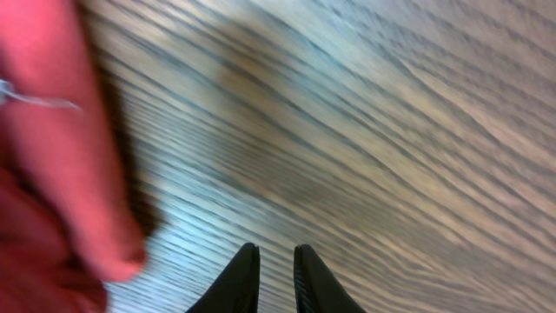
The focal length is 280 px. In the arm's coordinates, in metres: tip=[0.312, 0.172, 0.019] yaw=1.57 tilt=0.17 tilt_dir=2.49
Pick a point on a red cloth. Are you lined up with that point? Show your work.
Red cloth: pixel (56, 146)
Spot straight below the gripper: (268, 217)
Gap right in the image ≈ -0.073 m
Gap up in the image ≈ 0.035 m
Image right, in the arm's axes = (cos(yaw), sin(yaw)) = (cos(1.57), sin(1.57)) = (0.001, 1.000)
Image up, in the arm's axes = (-sin(yaw), cos(yaw)) = (-1.000, 0.001)
Move = gap right * image right + gap up * image up = -0.073 * (0.001, 1.000) + 0.035 * (-1.000, 0.001) = (-0.035, -0.073) m
Goal = tip + move = (0.312, 0.172) + (-0.035, -0.073) = (0.277, 0.099) m
Distance to move = sqrt((-0.035)^2 + (-0.073)^2) = 0.081 m
Lined up (within 0.02 m)? 0.081 >= 0.02, so no
